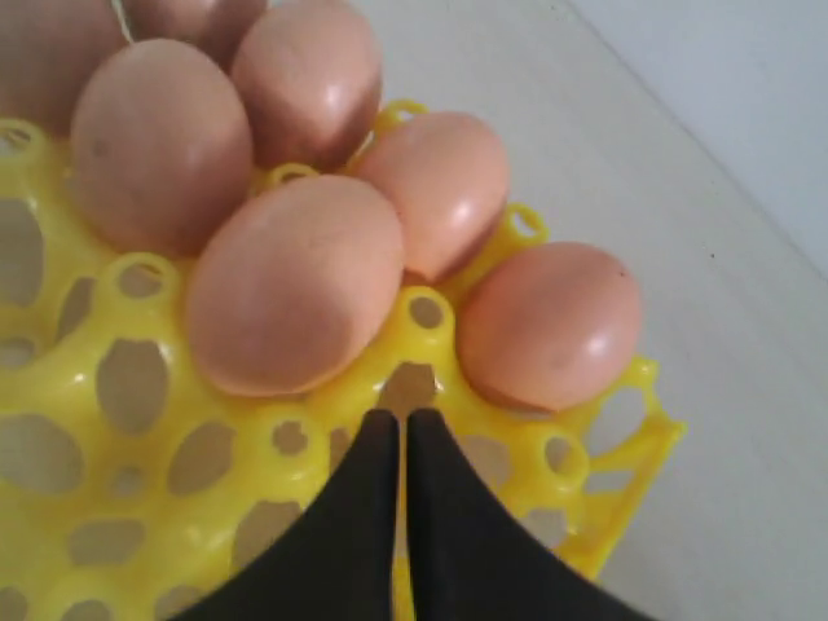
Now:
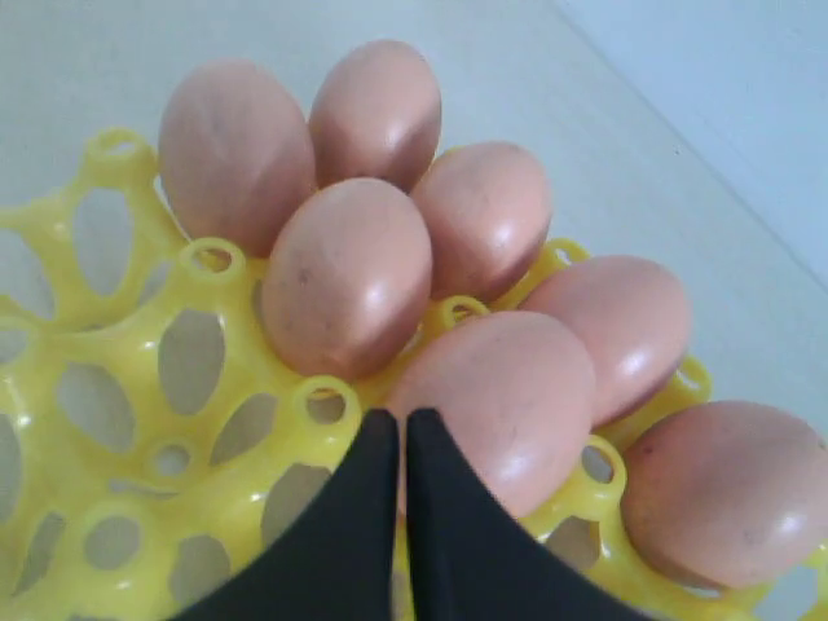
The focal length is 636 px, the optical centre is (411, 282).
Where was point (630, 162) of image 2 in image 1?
[498, 32]
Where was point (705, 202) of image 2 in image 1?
[573, 70]
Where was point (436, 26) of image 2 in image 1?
out of view
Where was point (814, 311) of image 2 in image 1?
[671, 170]
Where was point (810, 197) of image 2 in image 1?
[671, 57]
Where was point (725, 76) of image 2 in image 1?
out of view
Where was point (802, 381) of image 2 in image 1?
[652, 236]
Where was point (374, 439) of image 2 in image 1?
on the gripper
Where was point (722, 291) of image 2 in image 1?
[582, 158]
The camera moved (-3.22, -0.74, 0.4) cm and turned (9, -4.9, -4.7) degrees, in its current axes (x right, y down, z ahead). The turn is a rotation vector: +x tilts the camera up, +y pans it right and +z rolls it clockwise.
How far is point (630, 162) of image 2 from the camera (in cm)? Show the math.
Same point in image 1: (498, 32)
Lens distortion: small
Corrected for the turn = (498, 32) rotated by (-9, 4.9, 4.7) degrees = (565, 148)
Disparity in x = 565 - 630 = -65 px
Pixels from centre = 565 - 411 = 154 px
Depth = (focal length · move right - pixels from centre · move ahead) / disparity = (636 · (-3.22) - 154 · 0.4) / (-65) = (-2047.92 - 61.6) / (-65) = -2109.52 / (-65) = 32.5 cm
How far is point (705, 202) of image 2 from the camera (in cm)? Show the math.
Same point in image 1: (573, 70)
Lens distortion: small
Corrected for the turn = (573, 70) rotated by (-9, 4.9, 4.7) degrees = (638, 188)
Disparity in x = 638 - 705 = -67 px
Pixels from centre = 638 - 411 = 227 px
Depth = (focal length · move right - pixels from centre · move ahead) / disparity = (636 · (-3.22) - 227 · 0.4) / (-67) = (-2047.92 - 90.8) / (-67) = -2138.72 / (-67) = 31.9 cm
